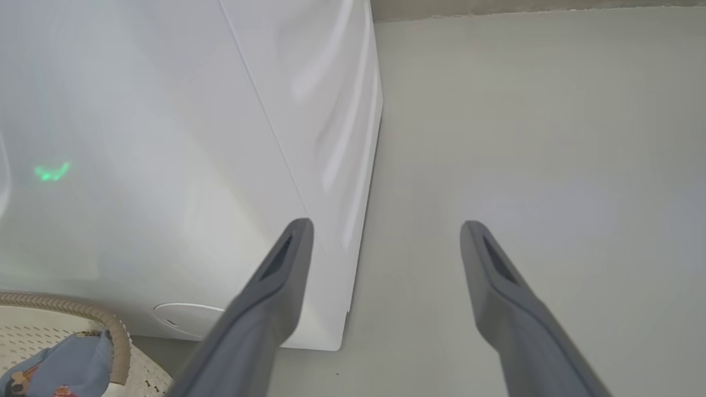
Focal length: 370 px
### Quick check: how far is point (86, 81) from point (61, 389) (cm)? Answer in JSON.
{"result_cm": 28.6}

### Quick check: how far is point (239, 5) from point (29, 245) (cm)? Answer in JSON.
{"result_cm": 22.5}

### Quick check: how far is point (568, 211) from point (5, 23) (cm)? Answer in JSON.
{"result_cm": 48.6}

